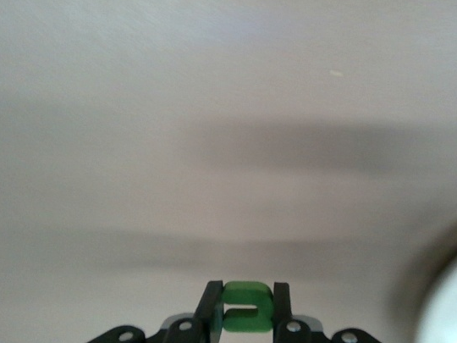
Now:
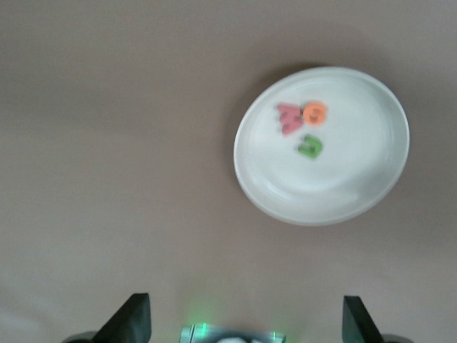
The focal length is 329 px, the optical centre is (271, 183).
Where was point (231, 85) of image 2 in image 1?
[401, 250]
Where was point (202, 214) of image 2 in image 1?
out of view
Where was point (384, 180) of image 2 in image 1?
out of view
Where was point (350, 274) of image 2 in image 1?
out of view
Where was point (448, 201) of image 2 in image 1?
out of view
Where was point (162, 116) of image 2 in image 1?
[302, 307]
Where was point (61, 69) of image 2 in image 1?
[162, 270]
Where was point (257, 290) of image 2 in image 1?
out of view
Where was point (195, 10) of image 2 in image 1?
[353, 164]
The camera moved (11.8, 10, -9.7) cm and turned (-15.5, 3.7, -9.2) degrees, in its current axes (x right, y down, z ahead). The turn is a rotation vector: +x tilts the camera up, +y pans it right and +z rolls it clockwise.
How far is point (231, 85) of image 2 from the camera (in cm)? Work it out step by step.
In image 1: (401, 250)
Lens distortion: small
With the camera's turn undone = (401, 250) rotated by (15.5, -3.7, 9.2) degrees = (369, 177)
Shift in x = 369 - 231 = 138 px
Pixels from centre = 369 - 271 = 98 px
Depth = (focal length · move right - pixels from centre · move ahead) / shift = (329 · 11.8 - 98 · (-9.7)) / 138 = (3882.2 - (-950.6)) / 138 = 4832.8 / 138 = 35.0 cm
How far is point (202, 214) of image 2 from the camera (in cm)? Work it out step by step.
In image 1: out of view, so can't triangulate
Depth by eye ≈ 44.4 cm
